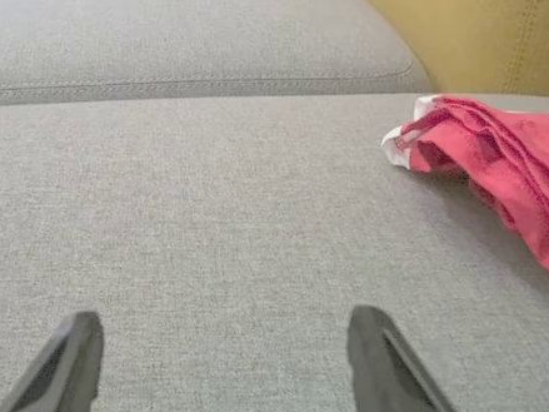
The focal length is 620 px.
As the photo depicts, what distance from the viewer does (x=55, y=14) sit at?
66.0cm

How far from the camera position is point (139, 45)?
60.9 cm

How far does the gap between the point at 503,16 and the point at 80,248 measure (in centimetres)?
47.9

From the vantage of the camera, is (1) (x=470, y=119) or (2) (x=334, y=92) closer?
(1) (x=470, y=119)

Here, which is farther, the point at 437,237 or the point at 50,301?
the point at 437,237

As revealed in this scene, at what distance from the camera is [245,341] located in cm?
21.0

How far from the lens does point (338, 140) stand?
36.0 centimetres

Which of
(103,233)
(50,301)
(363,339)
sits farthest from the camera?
(103,233)

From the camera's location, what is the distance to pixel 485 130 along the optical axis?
0.27 meters

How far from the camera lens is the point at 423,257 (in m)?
0.26

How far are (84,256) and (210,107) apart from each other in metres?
0.19

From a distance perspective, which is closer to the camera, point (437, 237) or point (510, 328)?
point (510, 328)

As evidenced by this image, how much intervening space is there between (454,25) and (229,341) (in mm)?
532

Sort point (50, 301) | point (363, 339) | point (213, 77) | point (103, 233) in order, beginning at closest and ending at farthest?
point (363, 339) → point (50, 301) → point (103, 233) → point (213, 77)

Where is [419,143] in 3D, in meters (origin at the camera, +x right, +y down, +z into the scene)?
(0.064, -0.027, 0.289)

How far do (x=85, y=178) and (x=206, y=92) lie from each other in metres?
0.31

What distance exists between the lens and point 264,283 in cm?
23.7

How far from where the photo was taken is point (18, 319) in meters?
0.21

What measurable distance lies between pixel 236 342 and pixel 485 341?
0.288 ft

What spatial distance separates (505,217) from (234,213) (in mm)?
113

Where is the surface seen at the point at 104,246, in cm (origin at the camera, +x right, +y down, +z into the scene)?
(-7.0, 1.6, 25.0)

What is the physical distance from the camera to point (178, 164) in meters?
0.32

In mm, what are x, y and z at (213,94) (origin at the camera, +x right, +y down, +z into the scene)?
(-58, -104, 592)
